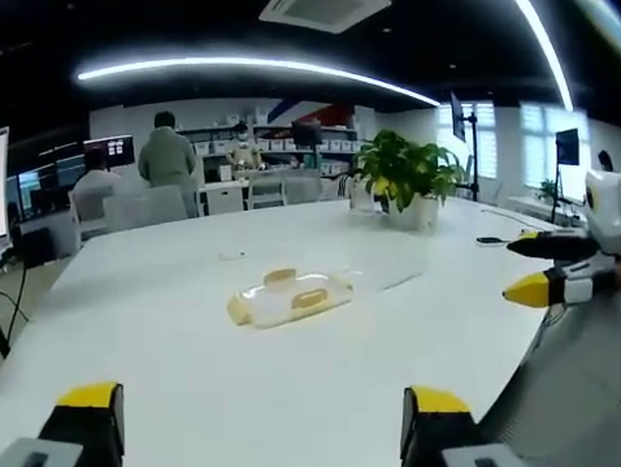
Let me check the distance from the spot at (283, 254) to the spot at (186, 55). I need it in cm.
433.2 cm
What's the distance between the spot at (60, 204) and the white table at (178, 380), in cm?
552.5 cm
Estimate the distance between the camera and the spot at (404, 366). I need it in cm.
27.9 cm
